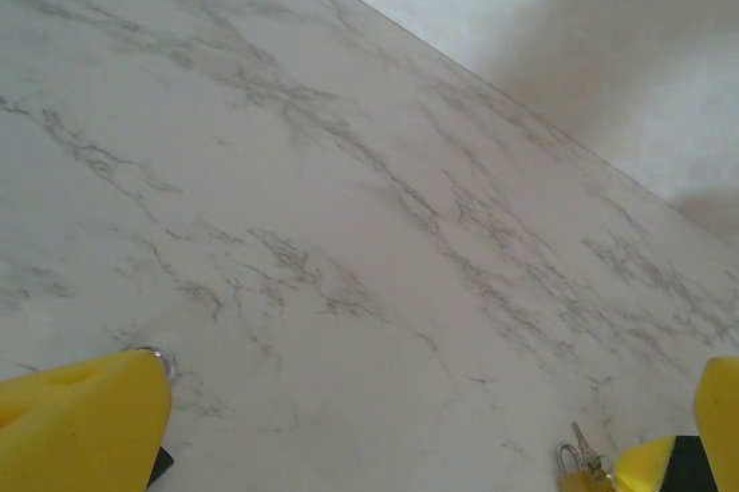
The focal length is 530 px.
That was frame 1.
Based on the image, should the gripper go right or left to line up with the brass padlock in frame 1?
Right
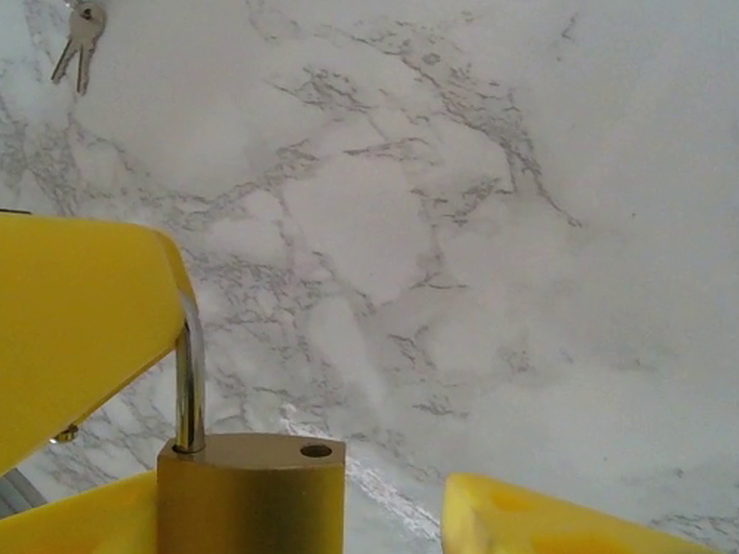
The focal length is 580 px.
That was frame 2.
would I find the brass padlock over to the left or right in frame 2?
Left
